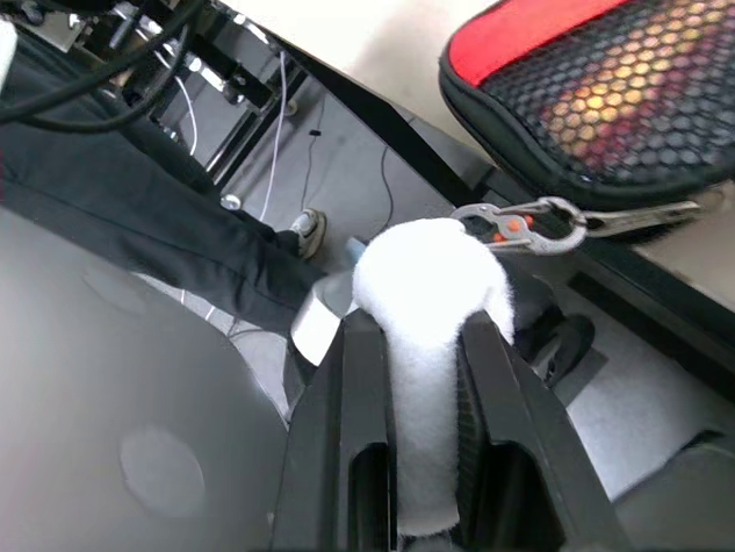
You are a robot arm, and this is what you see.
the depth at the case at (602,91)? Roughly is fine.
It's roughly 14 centimeters from the lens.
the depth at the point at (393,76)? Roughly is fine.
It's roughly 24 centimeters from the lens.
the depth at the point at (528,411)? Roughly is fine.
It's roughly 7 centimeters from the lens.
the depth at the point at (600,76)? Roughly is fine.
It's roughly 15 centimeters from the lens.
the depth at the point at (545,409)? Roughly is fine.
It's roughly 7 centimeters from the lens.
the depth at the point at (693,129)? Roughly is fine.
It's roughly 12 centimeters from the lens.
